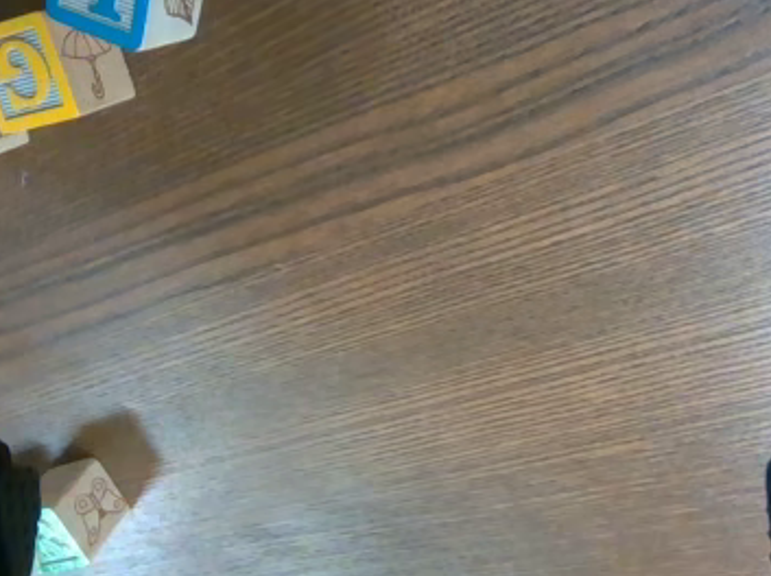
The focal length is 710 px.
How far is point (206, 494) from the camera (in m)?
0.289
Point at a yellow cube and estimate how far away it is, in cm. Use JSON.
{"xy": [55, 75], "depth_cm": 20.2}
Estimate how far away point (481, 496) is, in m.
0.253
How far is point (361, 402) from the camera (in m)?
0.252
